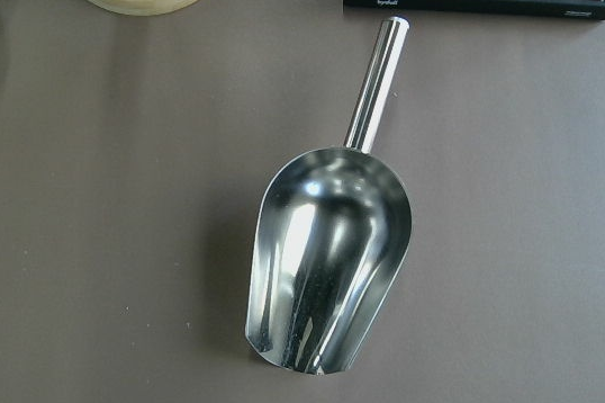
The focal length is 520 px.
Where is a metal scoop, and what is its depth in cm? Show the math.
Location: (335, 216)
Opposite edges: (295, 369), (390, 18)
Apparent span = sqrt((390 - 295)^2 + (369 - 18)^2) = 364 px
True span: about 23.5 cm
Depth = focal length * true span / apparent span = 520 * 23.5 / 364 = 33.6 cm
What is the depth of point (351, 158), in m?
0.329
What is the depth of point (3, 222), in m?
0.368
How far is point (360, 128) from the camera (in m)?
0.333
